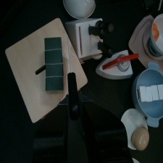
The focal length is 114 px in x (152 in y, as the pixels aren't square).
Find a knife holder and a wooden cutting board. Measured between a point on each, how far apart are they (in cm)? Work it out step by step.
Knife holder: at (88, 35), depth: about 27.6 cm
Wooden cutting board: at (25, 61), depth: about 26.2 cm
Difference across the image: about 15.4 cm
Depth difference = 27.6 - 26.2 = 1.4 cm
Distance = sqrt(difference across the image^2 + depth difference^2) = sqrt(15.4^2 + 1.4^2) = 15.5 cm
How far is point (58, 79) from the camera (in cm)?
22.9
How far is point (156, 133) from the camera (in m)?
0.38
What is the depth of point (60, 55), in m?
0.24
